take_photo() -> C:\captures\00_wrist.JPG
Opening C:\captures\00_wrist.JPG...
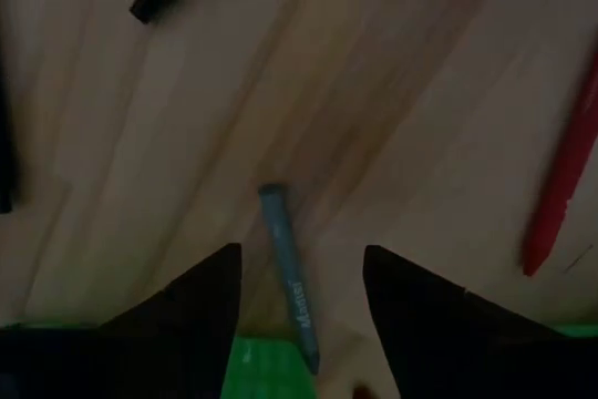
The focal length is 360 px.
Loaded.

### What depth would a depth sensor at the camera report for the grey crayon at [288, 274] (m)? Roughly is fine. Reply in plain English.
The estimated depth of the grey crayon at [288, 274] from the camera is 0.14 m.

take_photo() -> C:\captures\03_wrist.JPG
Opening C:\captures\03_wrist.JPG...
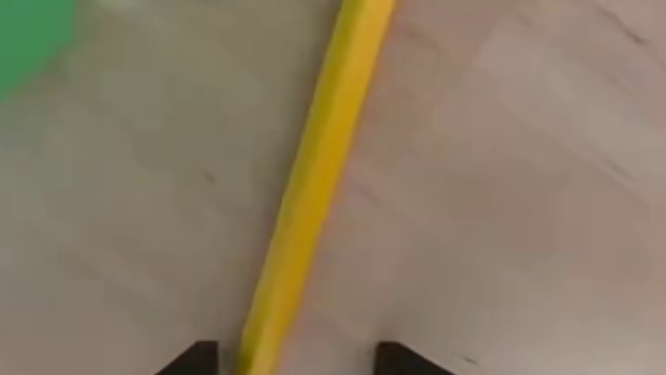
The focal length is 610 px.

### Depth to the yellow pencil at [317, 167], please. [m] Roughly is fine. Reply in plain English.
Looking through the camera, the yellow pencil at [317, 167] is about 0.09 m away.

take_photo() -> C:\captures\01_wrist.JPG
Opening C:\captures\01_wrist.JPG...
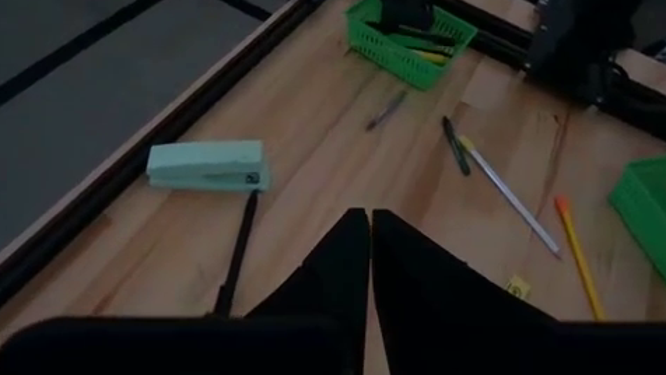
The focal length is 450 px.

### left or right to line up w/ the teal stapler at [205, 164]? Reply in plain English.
The teal stapler at [205, 164] lies to the gripper's left.

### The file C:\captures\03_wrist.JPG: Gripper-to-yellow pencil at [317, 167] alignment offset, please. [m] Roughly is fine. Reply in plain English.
Lining up the fingers on the yellow pencil at [317, 167] means moving them 0.00 m right and 0.04 m up.

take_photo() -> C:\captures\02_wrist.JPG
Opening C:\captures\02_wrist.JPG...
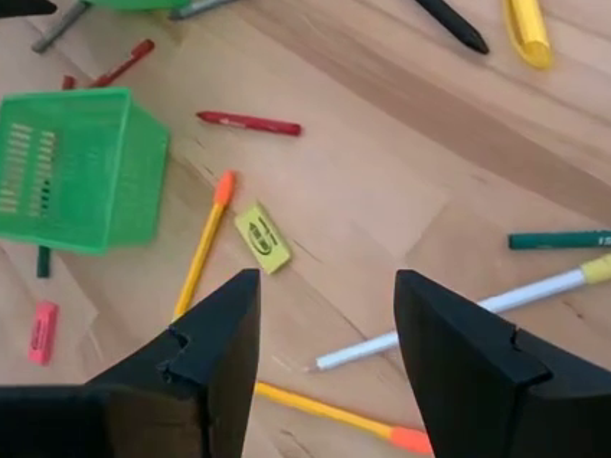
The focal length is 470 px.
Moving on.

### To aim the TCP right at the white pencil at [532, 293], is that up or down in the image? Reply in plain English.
For the jaws to point directly at the white pencil at [532, 293], the camera frame direction is down.

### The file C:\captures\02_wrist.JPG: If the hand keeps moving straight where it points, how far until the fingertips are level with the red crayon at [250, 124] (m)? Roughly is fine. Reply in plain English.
The axial distance from the jaws to the red crayon at [250, 124] is 0.23 m.

